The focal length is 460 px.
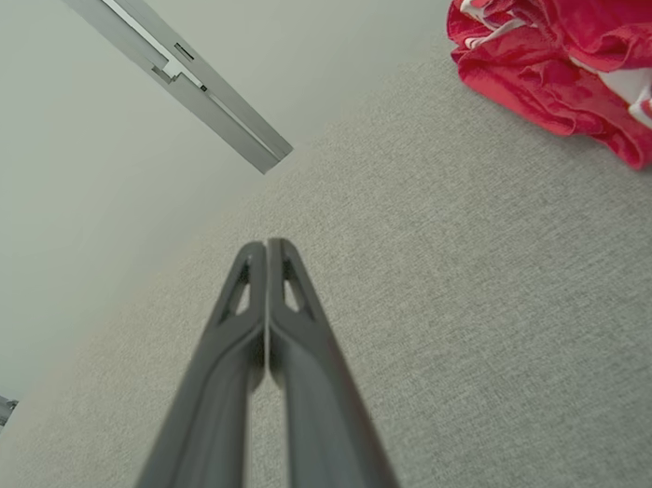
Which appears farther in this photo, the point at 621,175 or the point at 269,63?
the point at 269,63

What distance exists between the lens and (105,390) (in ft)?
1.406

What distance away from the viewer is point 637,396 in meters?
0.174

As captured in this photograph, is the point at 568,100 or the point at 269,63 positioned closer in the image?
the point at 568,100

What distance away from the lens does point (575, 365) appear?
191 millimetres

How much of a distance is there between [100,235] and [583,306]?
0.855 meters

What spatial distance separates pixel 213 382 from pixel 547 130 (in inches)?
9.77

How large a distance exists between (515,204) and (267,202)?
243mm

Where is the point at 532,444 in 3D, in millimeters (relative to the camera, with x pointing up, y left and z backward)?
(-74, -75, -186)

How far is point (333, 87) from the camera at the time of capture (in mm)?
747

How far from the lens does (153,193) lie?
81.8cm

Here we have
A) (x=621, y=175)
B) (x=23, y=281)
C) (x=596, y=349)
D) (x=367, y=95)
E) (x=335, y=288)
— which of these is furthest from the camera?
(x=23, y=281)

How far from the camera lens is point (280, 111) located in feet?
2.490

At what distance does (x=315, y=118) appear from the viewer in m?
0.773

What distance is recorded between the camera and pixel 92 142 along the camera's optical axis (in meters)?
0.738

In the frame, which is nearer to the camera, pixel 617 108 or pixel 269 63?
pixel 617 108

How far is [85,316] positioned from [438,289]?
959 mm

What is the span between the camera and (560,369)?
0.194 meters

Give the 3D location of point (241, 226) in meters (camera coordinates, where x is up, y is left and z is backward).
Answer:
(0.017, 0.082, -0.442)

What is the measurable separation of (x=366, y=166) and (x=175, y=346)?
219 mm

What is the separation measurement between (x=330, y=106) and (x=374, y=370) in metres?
0.597

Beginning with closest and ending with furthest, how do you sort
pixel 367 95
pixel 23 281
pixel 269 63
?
pixel 367 95
pixel 269 63
pixel 23 281

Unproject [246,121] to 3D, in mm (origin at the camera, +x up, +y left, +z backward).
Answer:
(210, 133, -763)
